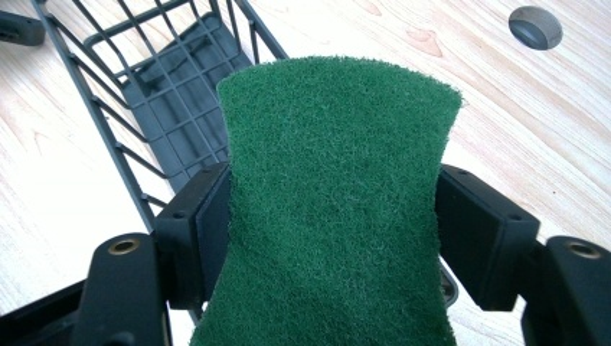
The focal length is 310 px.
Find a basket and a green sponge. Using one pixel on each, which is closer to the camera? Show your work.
Basket: pixel (149, 62), depth ≈ 22.6 cm
Green sponge: pixel (340, 121), depth ≈ 8.1 cm
Comparison: 8.1 < 22.6
Closer to the camera: green sponge
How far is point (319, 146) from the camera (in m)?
0.080
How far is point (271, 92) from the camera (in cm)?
8.3
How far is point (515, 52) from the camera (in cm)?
27.9
